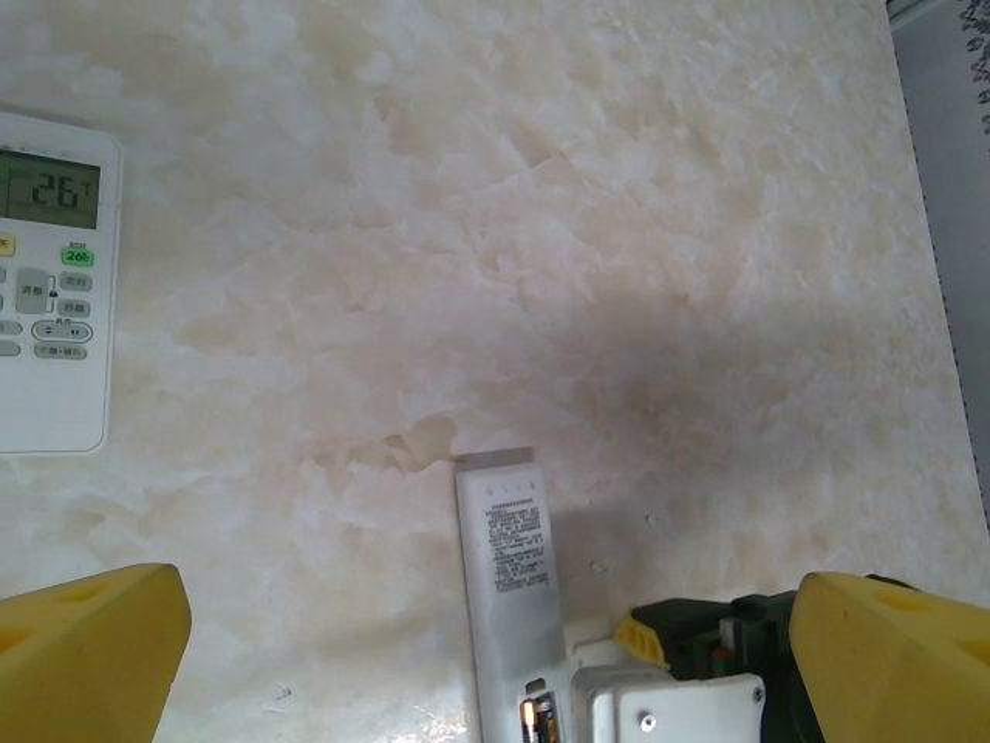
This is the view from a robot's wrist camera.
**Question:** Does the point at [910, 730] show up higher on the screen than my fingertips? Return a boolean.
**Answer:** False.

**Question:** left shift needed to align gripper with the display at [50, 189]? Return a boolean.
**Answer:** true

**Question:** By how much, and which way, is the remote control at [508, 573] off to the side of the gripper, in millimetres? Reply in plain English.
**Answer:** The lateral move that lines the hand up with the remote control at [508, 573] is 10 mm right.

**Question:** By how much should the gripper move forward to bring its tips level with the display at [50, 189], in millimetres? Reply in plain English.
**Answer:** The forward distance from the fingertips along the approach axis to the display at [50, 189] is 171 mm.

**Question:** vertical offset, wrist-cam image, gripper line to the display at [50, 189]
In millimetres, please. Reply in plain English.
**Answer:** Viewed through the wrist-mounted camera, the display at [50, 189] is displaced vertically from the gripper's boresight by 35 mm up.

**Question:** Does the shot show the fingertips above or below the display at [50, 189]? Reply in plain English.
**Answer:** The fingertips appear below the display at [50, 189] in the shot.

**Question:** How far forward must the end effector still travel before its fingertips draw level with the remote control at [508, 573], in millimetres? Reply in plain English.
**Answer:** The remote control at [508, 573] lies ahead of the gripper tips, along the gripper axis, by 160 mm.

